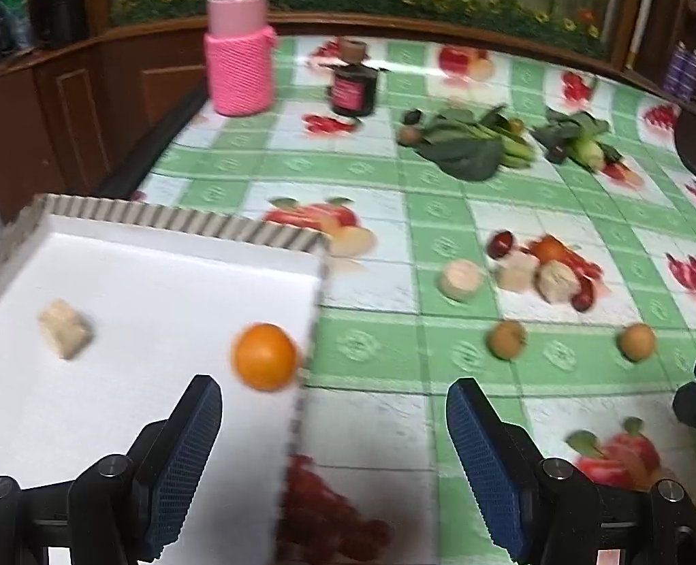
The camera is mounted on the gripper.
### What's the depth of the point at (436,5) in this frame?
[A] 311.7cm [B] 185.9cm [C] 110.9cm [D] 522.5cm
C

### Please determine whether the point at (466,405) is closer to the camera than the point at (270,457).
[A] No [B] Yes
B

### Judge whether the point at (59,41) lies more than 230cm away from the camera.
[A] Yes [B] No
B

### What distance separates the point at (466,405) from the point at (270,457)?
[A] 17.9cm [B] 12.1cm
B

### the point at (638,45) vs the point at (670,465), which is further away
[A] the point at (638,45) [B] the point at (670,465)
A

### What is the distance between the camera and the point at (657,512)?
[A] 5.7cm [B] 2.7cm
A

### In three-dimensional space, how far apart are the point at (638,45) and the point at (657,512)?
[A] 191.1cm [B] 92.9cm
A

